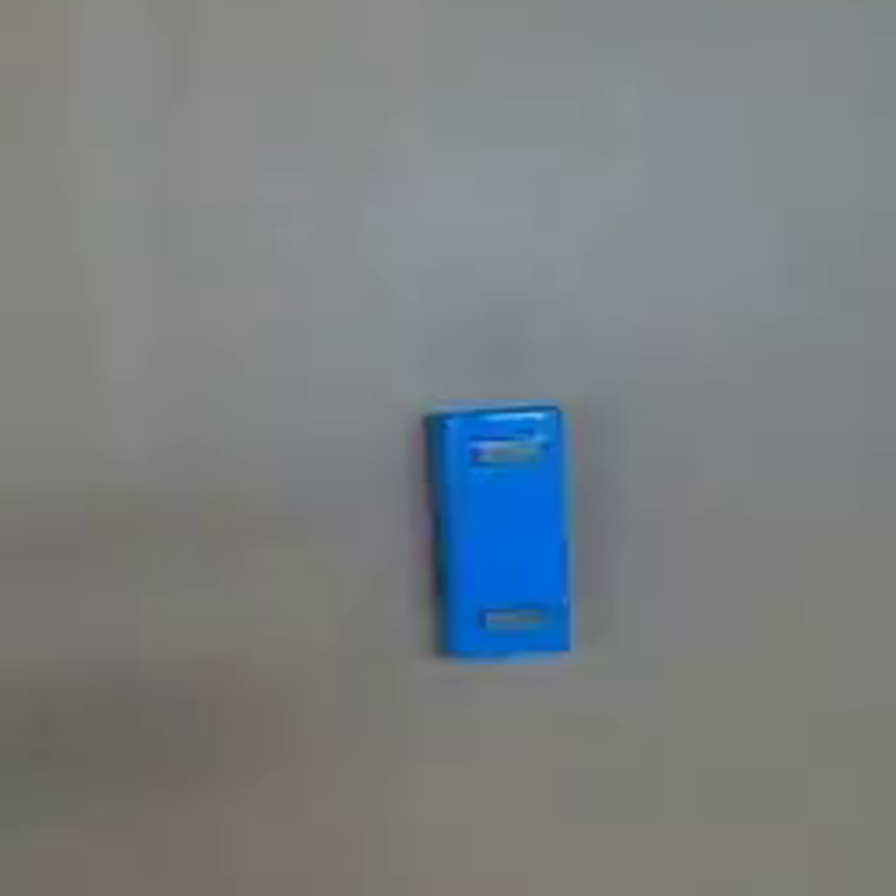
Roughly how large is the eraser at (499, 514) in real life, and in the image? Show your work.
Physical size ≈ 10.9 cm
Edge pixels: (497, 407), (502, 659)
Size in the image = √((502 − 497)² + (659 − 407)²) = 252 px
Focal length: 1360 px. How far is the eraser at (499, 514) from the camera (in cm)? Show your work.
Depth = focal length × physical size ÷ size in the image = 1360 × 10.9 ÷ 252 = 58.8 cm
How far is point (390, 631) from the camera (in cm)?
61.3
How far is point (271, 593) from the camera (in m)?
0.610
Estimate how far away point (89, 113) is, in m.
0.585
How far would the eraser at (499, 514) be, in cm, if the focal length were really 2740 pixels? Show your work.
Depth = focal length × physical size ÷ size in the image = 2740 × 10.9 ÷ 252 = 118.5 cm
